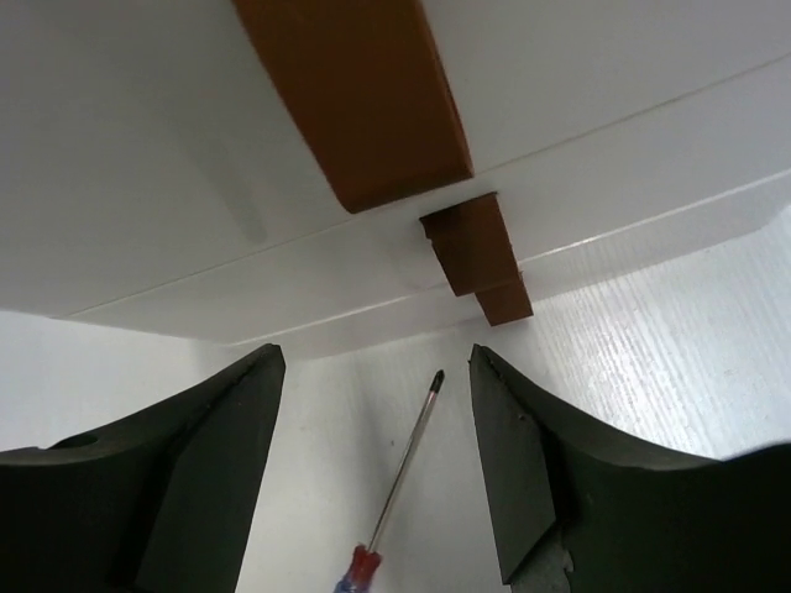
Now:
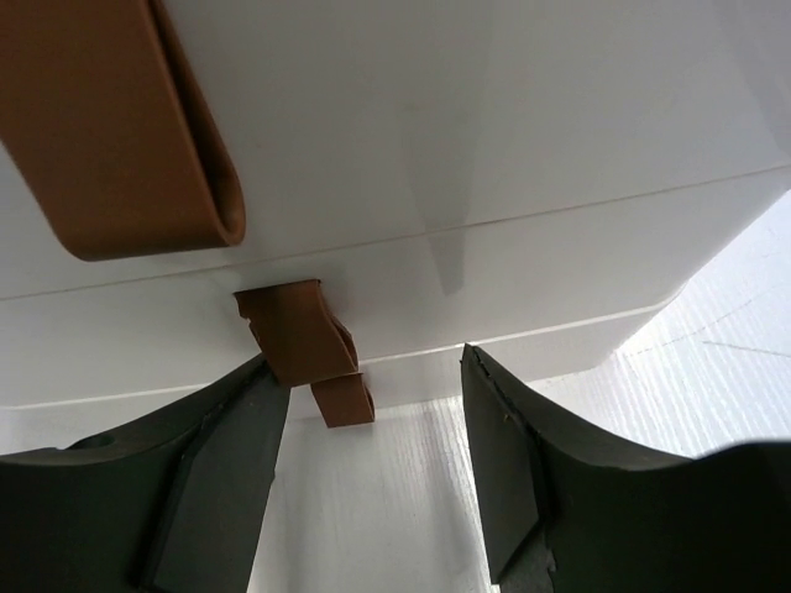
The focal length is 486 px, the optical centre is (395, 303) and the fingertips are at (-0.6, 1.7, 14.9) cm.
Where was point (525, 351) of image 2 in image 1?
[678, 227]
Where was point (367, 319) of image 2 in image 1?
[527, 218]
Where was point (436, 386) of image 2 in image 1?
[588, 273]
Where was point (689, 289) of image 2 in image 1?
out of view
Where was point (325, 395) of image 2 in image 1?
[488, 297]
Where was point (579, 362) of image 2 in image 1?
[741, 226]
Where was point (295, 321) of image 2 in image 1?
[470, 231]
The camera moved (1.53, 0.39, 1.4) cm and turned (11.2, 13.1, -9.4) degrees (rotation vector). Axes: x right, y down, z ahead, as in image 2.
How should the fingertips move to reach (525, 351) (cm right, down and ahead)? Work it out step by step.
Same point in image 1: (678, 227)
Lens distortion: too large to triangulate
Depth ≈ 19.0 cm
Right of the camera = (x − centre x) × depth / focal length = (525 − 395) × 19.0 / 486 = 5.1 cm
Down from the camera = (y − centre y) × depth / focal length = (351 − 303) × 19.0 / 486 = 1.9 cm
Offset = (right, down, depth) − fingertips = (5.1, 1.9, 19.0) − (-0.6, 1.7, 14.9) = (5.7, 0.2, 4.1) cm
Between the fingers? no
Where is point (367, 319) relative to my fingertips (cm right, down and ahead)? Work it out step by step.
Same point in image 1: (527, 218)
Lens distortion: small
With the camera's turn undone = (527, 218) rotated by (-11.2, -13.1, 9.4) degrees = (416, 328)
Shift in x = 416 − 367 = 49 px
Pixels from centre = 416 − 395 = 21 px
Depth = (focal length × move right − pixels from centre × move ahead) / shift = (486 × 1.53 − 21 × 1.4) / 49 = (743.58 − 29.4) / 49 = 714.18 / 49 = 14.6 cm
Right of the camera = (x − centre x) × depth / focal length = (367 − 395) × 14.6 / 486 = -0.8 cm
Down from the camera = (y − centre y) × depth / focal length = (319 − 303) × 14.6 / 486 = 0.5 cm
Offset = (right, down, depth) − fingertips = (-0.8, 0.5, 14.6) − (-0.6, 1.7, 14.9) = (-0.2, -1.2, -0.3) cm
Between the fingers? maybe
